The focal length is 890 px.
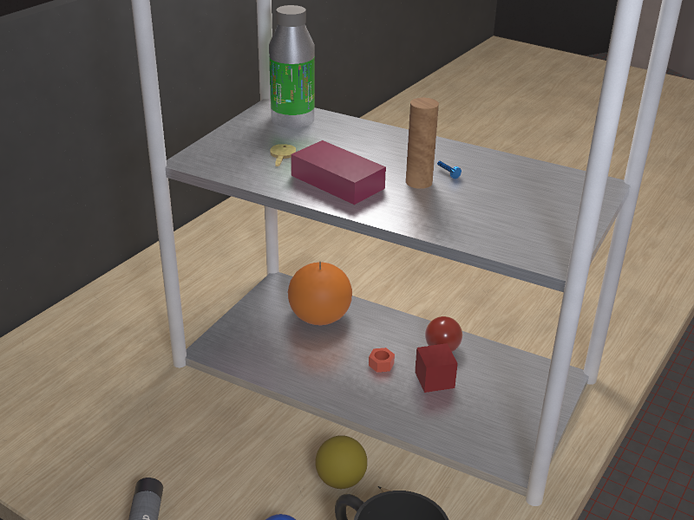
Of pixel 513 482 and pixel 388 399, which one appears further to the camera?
pixel 388 399

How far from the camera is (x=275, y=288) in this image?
1125mm

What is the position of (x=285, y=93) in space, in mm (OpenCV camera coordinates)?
(-64, -176, 935)

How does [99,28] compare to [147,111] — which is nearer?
[147,111]

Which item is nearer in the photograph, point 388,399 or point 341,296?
point 388,399

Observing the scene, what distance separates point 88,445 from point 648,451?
1433 millimetres

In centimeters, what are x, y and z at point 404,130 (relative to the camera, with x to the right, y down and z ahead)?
(6.2, -14.0, 95.7)

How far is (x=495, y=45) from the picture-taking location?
1929mm

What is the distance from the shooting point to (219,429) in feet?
3.04

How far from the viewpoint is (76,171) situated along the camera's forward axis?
1.07 meters

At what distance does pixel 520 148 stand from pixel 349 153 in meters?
0.72

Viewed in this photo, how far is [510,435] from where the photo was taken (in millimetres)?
912

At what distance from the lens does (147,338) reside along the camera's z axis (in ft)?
3.46

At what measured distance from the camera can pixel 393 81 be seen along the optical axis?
5.479ft

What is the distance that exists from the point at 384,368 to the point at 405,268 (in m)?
0.23

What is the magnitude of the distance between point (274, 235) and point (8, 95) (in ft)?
1.15

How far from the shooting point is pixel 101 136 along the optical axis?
3.577 feet
